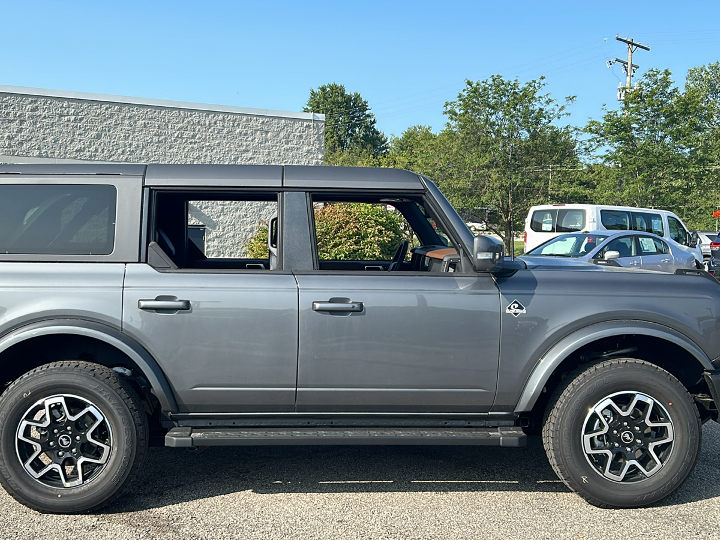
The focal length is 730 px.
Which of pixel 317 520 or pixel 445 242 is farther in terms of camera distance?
pixel 445 242

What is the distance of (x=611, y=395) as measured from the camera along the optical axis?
413 cm

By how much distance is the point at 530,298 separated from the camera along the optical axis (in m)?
4.16

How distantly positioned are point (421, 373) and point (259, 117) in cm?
1467

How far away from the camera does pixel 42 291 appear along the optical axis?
3.88 metres

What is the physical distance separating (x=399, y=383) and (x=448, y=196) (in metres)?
27.8

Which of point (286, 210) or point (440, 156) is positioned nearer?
point (286, 210)

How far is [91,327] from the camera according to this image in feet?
12.8

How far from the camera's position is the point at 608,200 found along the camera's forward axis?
2846cm

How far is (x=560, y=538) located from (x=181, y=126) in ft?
49.8

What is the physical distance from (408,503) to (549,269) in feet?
5.27

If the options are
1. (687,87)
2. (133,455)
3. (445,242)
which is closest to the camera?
(133,455)

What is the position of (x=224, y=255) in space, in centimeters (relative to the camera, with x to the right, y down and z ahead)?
(-328, -34, 1742)

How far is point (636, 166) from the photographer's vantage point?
26.9 metres

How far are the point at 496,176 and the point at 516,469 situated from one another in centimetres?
2687

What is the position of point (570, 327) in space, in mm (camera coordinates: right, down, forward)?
(1185, 326, 4168)

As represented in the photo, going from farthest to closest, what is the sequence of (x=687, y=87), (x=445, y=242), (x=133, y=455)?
1. (x=687, y=87)
2. (x=445, y=242)
3. (x=133, y=455)

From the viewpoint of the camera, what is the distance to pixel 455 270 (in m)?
4.23

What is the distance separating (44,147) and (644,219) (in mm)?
14334

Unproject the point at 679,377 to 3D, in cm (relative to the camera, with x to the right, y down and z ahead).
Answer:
(197, 66, 462)

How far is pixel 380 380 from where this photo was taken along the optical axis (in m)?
4.04

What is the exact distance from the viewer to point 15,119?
1559 centimetres

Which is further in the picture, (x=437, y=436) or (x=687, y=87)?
(x=687, y=87)
